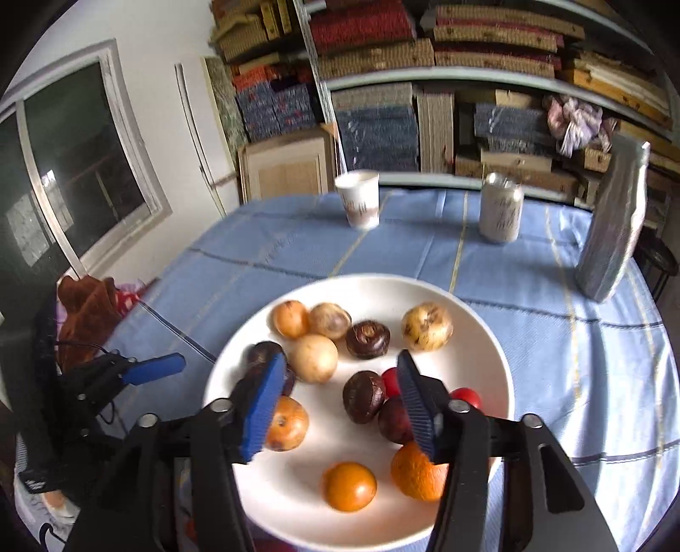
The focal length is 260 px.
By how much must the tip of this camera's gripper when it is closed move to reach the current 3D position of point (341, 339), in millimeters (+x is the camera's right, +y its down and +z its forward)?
(-1, 13, 127)

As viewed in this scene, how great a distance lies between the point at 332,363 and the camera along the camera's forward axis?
220 millimetres

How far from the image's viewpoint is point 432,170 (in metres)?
1.116

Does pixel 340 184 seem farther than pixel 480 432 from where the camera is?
Yes

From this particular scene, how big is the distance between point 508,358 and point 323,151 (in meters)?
1.220

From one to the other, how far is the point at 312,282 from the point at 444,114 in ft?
3.532

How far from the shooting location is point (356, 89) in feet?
3.177

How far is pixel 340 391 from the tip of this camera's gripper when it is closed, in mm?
104

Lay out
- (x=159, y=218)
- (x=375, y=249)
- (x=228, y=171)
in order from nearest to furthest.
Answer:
(x=375, y=249) → (x=159, y=218) → (x=228, y=171)

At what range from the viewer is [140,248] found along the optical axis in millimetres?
1010

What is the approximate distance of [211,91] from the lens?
1.053m

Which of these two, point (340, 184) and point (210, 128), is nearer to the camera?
point (340, 184)

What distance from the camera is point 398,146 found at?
1094 millimetres

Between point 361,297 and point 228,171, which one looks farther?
point 228,171

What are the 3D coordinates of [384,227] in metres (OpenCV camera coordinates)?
(0.072, -0.104, 0.425)

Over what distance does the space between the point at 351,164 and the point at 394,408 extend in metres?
1.310

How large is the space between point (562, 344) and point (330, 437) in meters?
0.246

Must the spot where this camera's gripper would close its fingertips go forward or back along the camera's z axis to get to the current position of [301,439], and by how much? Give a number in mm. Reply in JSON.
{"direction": "forward", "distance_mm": 42}

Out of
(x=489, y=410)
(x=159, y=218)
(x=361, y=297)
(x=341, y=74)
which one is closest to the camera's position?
(x=489, y=410)

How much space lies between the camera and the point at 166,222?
111.5 centimetres

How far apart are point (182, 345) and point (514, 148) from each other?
129.0 centimetres

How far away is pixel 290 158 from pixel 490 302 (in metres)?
1.264

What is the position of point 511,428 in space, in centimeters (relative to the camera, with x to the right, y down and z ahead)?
(5.9, 4.8, 6.7)

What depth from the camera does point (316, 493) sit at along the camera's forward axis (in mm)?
151

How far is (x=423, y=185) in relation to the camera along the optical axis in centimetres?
116.7

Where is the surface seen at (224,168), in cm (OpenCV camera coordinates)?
(-70.8, -73.2, 134.6)

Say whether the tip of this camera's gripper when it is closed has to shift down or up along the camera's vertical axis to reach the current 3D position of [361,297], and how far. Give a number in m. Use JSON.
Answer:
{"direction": "up", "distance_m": 0.028}
